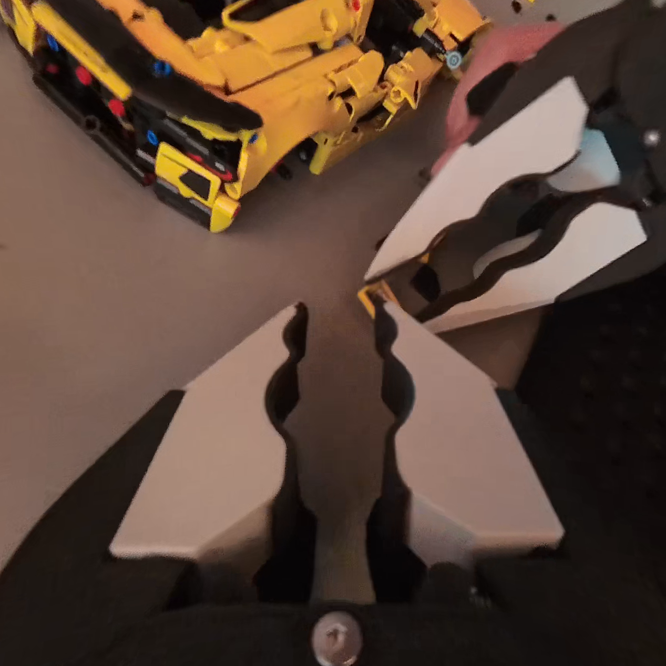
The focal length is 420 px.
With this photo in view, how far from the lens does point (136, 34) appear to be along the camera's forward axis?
0.15 m

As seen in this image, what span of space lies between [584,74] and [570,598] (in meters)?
0.17

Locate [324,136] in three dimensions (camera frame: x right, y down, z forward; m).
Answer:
(-0.003, -0.092, 0.203)

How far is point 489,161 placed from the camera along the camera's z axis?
15.8 cm

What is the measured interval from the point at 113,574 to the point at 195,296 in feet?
0.40

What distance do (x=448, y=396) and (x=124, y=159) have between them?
15.2 centimetres

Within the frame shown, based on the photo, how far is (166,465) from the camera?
0.08 meters

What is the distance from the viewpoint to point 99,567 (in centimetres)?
6.1

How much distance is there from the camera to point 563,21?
442 millimetres

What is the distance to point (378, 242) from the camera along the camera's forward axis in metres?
0.21

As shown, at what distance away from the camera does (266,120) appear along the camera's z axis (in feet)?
0.52

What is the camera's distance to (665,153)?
0.495 ft

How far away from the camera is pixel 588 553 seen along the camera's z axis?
0.199ft

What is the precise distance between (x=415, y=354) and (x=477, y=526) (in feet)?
0.16

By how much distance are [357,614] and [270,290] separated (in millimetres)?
147

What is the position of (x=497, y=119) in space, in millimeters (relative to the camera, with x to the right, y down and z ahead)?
(61, -77, 154)

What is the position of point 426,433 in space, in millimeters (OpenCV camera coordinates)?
(19, 20, 82)
